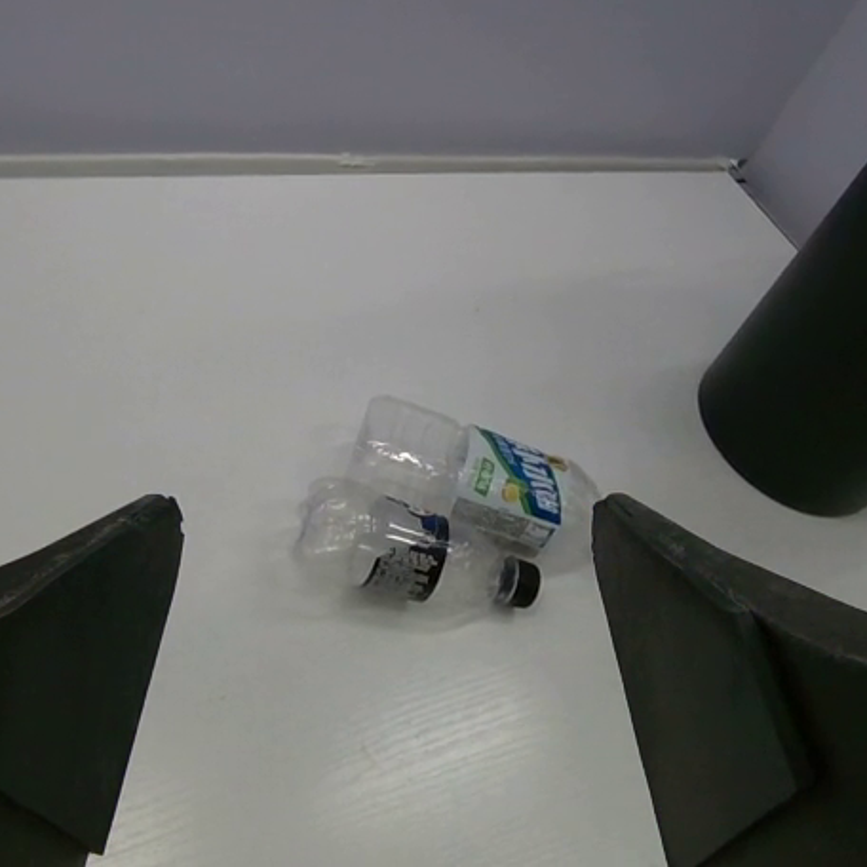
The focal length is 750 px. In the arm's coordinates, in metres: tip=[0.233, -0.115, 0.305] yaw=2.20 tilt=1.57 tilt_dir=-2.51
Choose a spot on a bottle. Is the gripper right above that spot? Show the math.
Bottle: pixel (366, 542)
Where the gripper would land: (263, 814)
Offset right in the image ~ 0.037 m
Offset up in the image ~ 0.130 m
Image right, in the arm's axes = (cos(yaw), sin(yaw)) = (cos(2.20), sin(2.20)) = (-0.589, 0.808)
Image up, in the arm's axes = (-sin(yaw), cos(yaw)) = (-0.808, -0.589)
Move = offset right * image right + offset up * image up = 0.037 * (-0.589, 0.808) + 0.130 * (-0.808, -0.589) = (-0.127, -0.047) m
Target = tip + move = (0.233, -0.115) + (-0.127, -0.047) = (0.106, -0.162) m
Distance to move = sqrt((-0.127)**2 + (-0.047)**2) = 0.135 m
Lined up (within 0.02 m)? 0.135 >= 0.02, so no
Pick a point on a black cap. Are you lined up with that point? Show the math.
Black cap: pixel (527, 590)
Where the gripper would land: (263, 814)
Offset right in the image ~ 0.146 m
Offset up in the image ~ 0.129 m
Image right, in the arm's axes = (cos(yaw), sin(yaw)) = (cos(2.20), sin(2.20)) = (-0.589, 0.808)
Image up, in the arm's axes = (-sin(yaw), cos(yaw)) = (-0.808, -0.589)
Move = offset right * image right + offset up * image up = 0.146 * (-0.589, 0.808) + 0.129 * (-0.808, -0.589) = (-0.190, 0.042) m
Target = tip + move = (0.233, -0.115) + (-0.190, 0.042) = (0.043, -0.073) m
Distance to move = sqrt((-0.190)**2 + 0.042**2) = 0.195 m
Lined up (within 0.02 m)? 0.195 >= 0.02, so no
